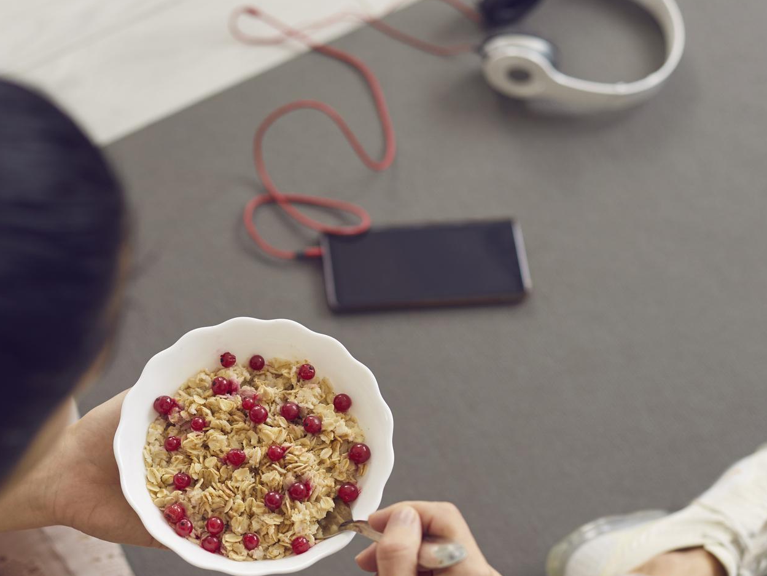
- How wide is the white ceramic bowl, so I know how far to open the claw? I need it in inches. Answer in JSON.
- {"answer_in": 6}
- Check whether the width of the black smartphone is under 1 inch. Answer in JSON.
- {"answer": false}
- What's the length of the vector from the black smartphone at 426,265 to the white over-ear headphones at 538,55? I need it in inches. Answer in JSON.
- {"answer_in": 8}
